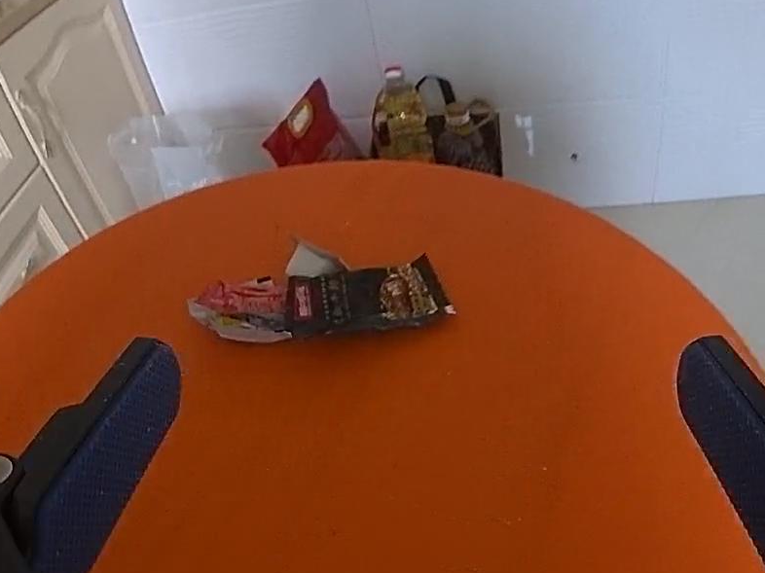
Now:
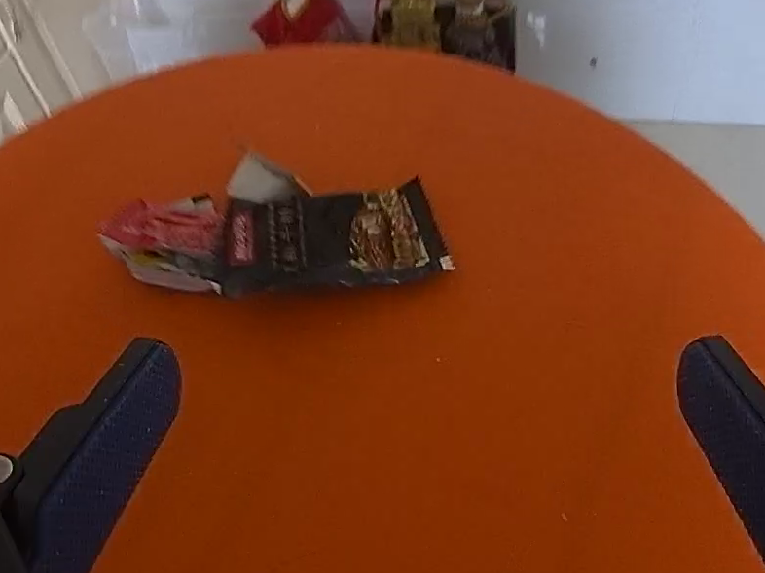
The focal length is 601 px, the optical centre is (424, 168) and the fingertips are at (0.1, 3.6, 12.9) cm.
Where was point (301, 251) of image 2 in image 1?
[345, 309]
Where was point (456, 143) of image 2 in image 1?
[456, 228]
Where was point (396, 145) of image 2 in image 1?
[408, 233]
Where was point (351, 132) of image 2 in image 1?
[373, 226]
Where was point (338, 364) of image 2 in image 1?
[378, 382]
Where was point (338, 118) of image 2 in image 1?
[362, 216]
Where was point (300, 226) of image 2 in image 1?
[343, 291]
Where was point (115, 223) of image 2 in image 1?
[203, 297]
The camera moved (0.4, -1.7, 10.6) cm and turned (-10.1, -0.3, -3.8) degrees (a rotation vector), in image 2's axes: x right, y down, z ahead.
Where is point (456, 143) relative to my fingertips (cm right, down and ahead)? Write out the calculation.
In image 1: (456, 228)
Lens distortion: small
With the camera's turn undone = (456, 228) rotated by (10.1, 0.3, 3.8) degrees = (459, 124)
Shift in y = 124 - 143 = -19 px
Pixels from centre = 124 - 168 = -44 px
Depth = (focal length · move down - pixels from centre · move ahead) / shift = (601 · (-1.7) - (-44) · 10.6) / (-19) = (-1021.7 - (-466.4)) / (-19) = -555.3 / (-19) = 29.2 cm
Right of the camera = (x - centre x) · depth / focal length = (456 - 424) · 29.2 / 601 = 1.6 cm
Down from the camera = (y - centre y) · depth / focal length = (143 - 168) · 29.2 / 601 = -1.2 cm
Offset = (right, down, depth) - fingertips = (1.6, -1.2, 29.2) - (0.1, 3.6, 12.9) = (1.5, -4.8, 16.3) cm
Would the fingertips close on that exact spot? no
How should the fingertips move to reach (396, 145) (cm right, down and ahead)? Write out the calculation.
In image 1: (408, 233)
Lens distortion: small
With the camera's turn undone = (408, 233) rotated by (10.1, 0.3, 3.8) degrees = (410, 126)
Shift in y = 126 - 145 = -19 px
Pixels from centre = 126 - 168 = -42 px
Depth = (focal length · move down - pixels from centre · move ahead) / shift = (601 · (-1.7) - (-42) · 10.6) / (-19) = (-1021.7 - (-445.2)) / (-19) = -576.5 / (-19) = 30.3 cm
Right of the camera = (x - centre x) · depth / focal length = (396 - 424) · 30.3 / 601 = -1.4 cm
Down from the camera = (y - centre y) · depth / focal length = (145 - 168) · 30.3 / 601 = -1.2 cm
Offset = (right, down, depth) - fingertips = (-1.4, -1.2, 30.3) - (0.1, 3.6, 12.9) = (-1.5, -4.8, 17.4) cm
Would the fingertips close on that exact spot? no
